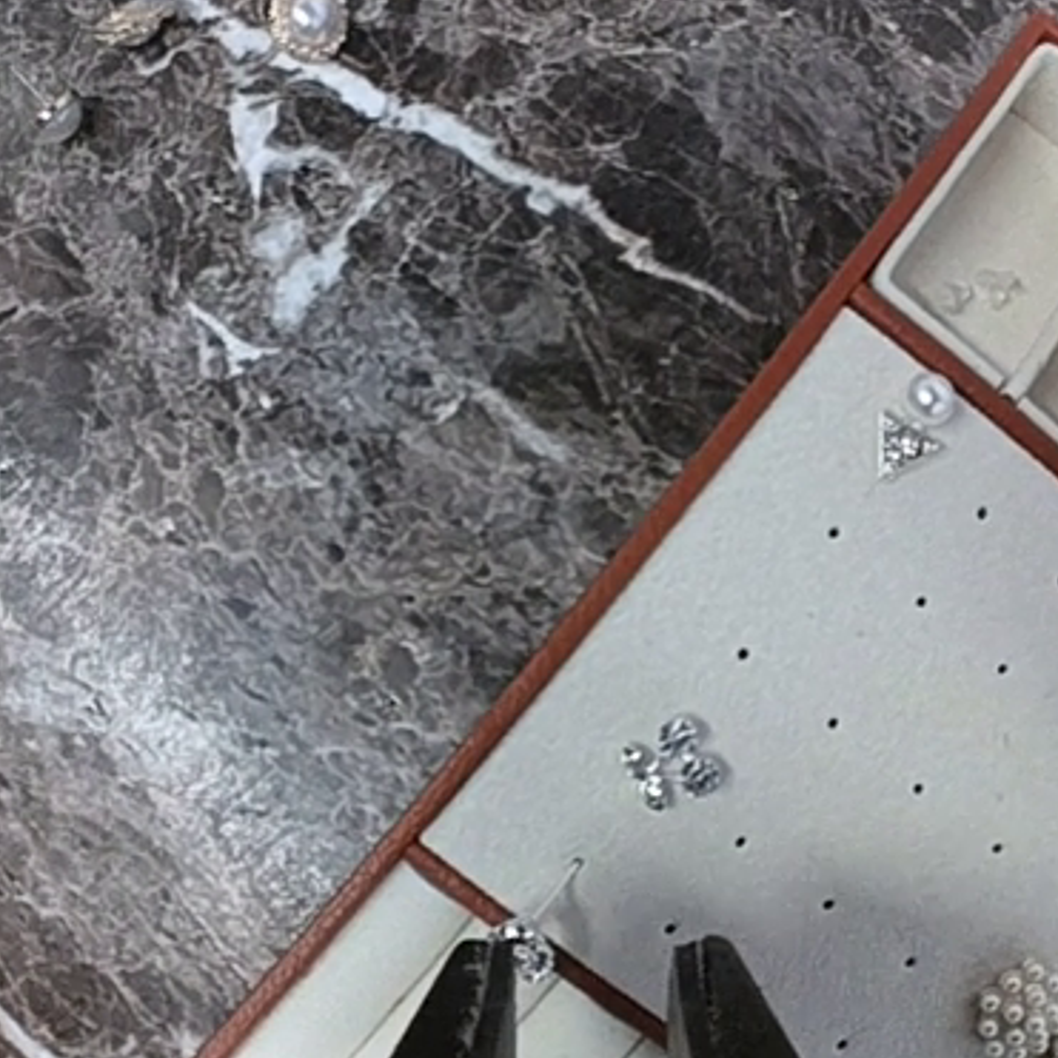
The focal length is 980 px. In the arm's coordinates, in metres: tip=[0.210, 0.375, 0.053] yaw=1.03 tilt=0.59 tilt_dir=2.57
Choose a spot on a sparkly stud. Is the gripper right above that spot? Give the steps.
Sparkly stud: at (309, 18)
Going straight down, the gripper lands at: (591, 935)
Error right in the picture ≈ -0.044 m
Error up in the picture ≈ 0.134 m
Picture right, in the arm's axes = (cos(yaw), sin(yaw)) = (cos(1.03), sin(1.03)) = (0.515, 0.857)
Picture up, in the arm's axes = (-sin(yaw), cos(yaw)) = (-0.857, 0.515)
Move = error right × picture right + error up × picture up = -0.044 × (0.515, 0.857) + 0.134 × (-0.857, 0.515) = (-0.137, 0.031) m
New position = tip + move = (0.210, 0.375) + (-0.137, 0.031) = (0.073, 0.406) m
Distance to move = √((-0.137)² + 0.031²) = 0.140 m
Lined up (within 0.02 m)? 0.140 ≥ 0.02, so no
